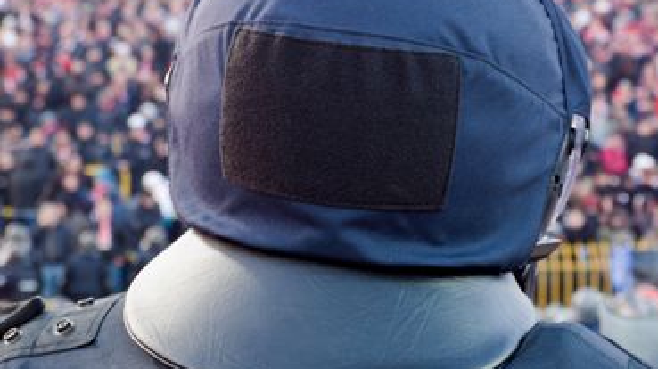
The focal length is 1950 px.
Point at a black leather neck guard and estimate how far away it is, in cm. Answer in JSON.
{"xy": [321, 323], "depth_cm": 147.6}
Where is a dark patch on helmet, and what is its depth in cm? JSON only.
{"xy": [339, 122], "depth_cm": 147.5}
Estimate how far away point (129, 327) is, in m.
1.509
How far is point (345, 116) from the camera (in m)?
1.475
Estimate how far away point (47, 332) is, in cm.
153.4
